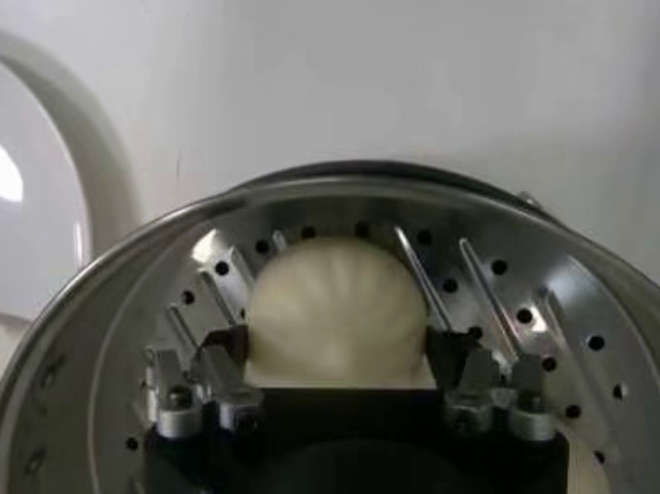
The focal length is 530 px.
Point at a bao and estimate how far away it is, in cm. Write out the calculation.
Location: (334, 311)
Opposite edges: (245, 312), (427, 312)
Span in the image = 427 - 245 = 182 px
Real span ≈ 8.3 cm
Distance = focal length × real span / span in the image = 530 × 8.3 / 182 = 24.2 cm
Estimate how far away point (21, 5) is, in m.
0.400
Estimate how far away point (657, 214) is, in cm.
36.1
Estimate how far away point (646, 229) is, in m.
0.363
